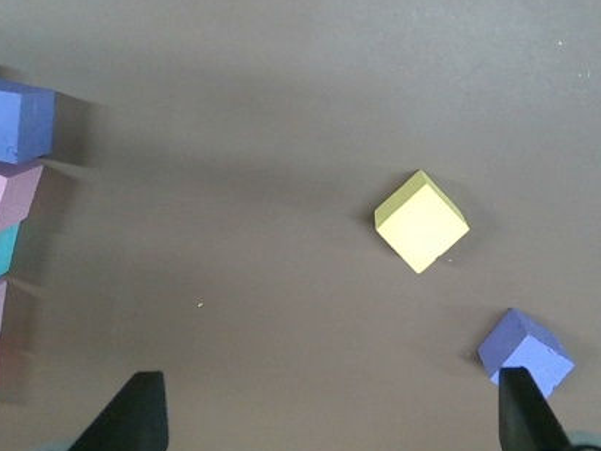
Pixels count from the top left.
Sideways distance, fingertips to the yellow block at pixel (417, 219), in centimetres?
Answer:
About 5.6 centimetres to the right, I think.
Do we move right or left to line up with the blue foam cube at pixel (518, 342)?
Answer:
Right!
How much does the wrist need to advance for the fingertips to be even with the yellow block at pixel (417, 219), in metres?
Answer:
The yellow block at pixel (417, 219): 0.337 metres.
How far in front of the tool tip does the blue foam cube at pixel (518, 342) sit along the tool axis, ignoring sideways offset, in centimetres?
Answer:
I'd say 35.5 centimetres.
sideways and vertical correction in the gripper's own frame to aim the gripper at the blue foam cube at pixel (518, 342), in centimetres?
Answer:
Go 15.5 centimetres to the right and 14.6 centimetres down.
